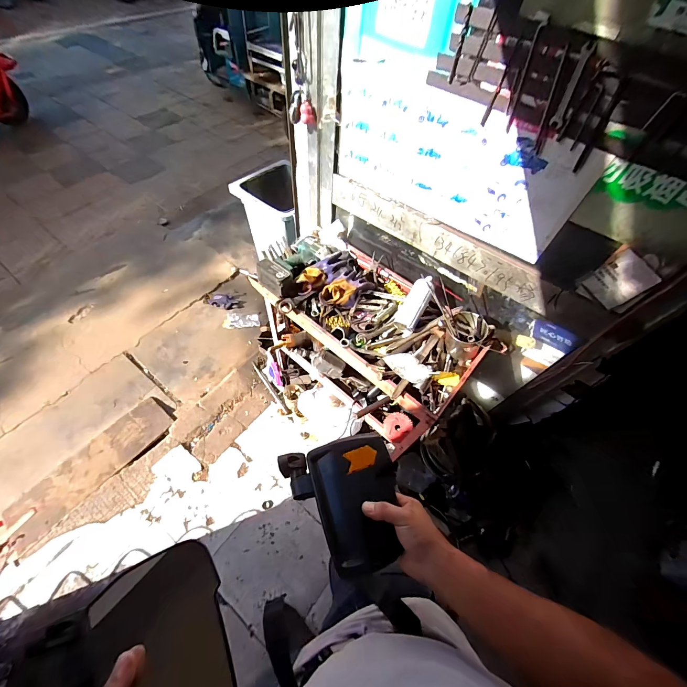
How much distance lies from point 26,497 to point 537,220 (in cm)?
208.4

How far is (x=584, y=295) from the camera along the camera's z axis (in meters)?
0.76

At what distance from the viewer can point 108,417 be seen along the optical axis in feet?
4.96

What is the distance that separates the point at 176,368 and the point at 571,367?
175.9 cm

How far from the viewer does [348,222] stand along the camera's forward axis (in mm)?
1168

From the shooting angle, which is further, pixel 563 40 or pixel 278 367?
pixel 278 367

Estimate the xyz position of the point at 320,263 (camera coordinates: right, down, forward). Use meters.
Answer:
(-0.077, -0.265, 1.024)

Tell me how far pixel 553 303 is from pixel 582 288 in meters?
0.07

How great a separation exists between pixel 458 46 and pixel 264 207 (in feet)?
3.82

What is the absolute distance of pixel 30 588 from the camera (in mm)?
1118

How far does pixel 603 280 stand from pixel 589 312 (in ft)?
0.30

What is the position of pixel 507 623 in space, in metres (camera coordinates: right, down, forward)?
(0.185, 0.316, 0.352)

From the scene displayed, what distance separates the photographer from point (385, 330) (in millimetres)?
957

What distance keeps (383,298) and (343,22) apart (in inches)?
26.89

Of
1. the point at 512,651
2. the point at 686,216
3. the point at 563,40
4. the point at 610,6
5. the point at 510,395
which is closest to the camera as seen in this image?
the point at 512,651

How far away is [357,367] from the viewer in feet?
2.95

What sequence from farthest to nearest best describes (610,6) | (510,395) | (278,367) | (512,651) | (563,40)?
(278,367) → (510,395) → (563,40) → (610,6) → (512,651)

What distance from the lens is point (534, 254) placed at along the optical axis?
0.78 m

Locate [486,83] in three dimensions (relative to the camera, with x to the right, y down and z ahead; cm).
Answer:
(28.4, -51.5, 61.7)

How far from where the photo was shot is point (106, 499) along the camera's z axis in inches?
50.65

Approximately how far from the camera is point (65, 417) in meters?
1.50

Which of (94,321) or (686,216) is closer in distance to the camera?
(686,216)

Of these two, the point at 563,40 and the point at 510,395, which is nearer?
the point at 563,40
